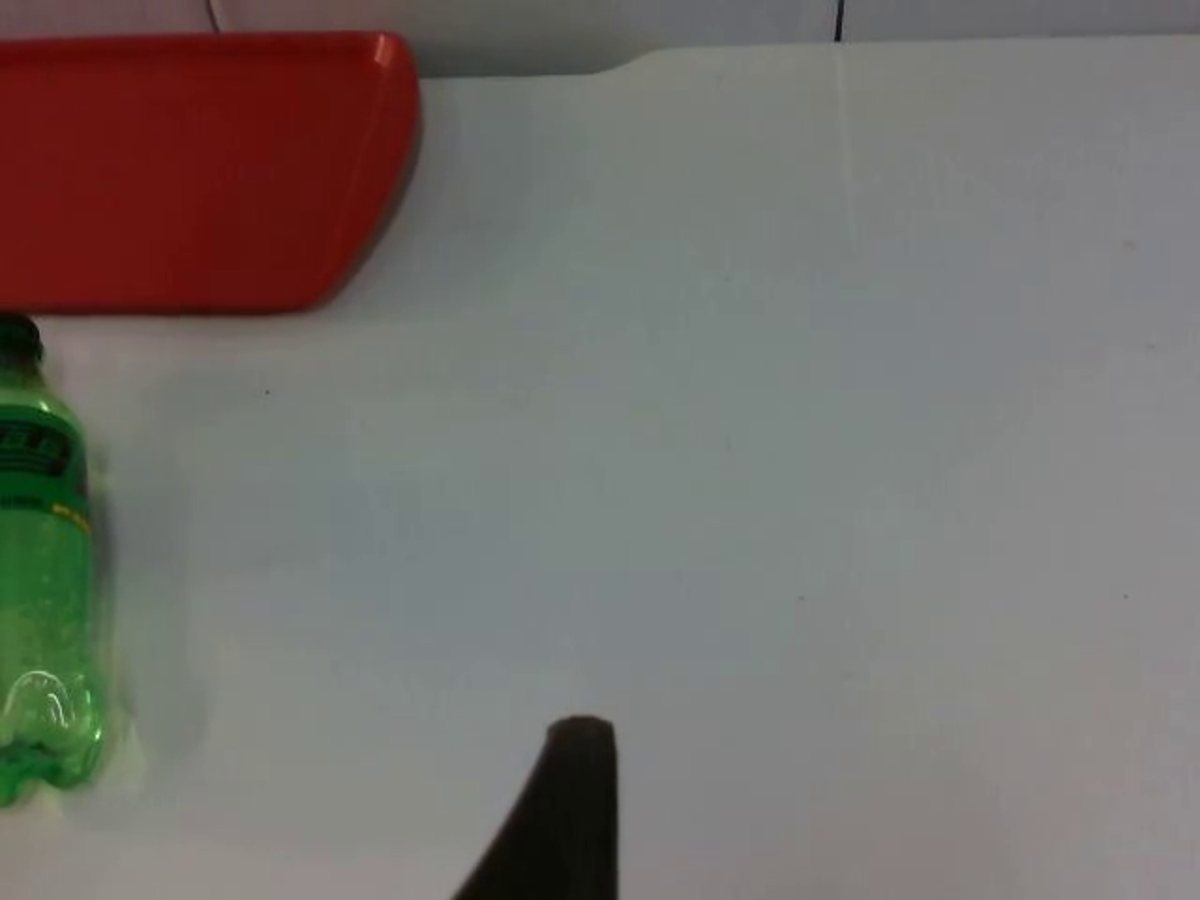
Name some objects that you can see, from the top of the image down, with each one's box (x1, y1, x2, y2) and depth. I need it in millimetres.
1. red tray: [0, 32, 420, 313], 664 mm
2. green plastic bottle: [0, 313, 105, 804], 408 mm

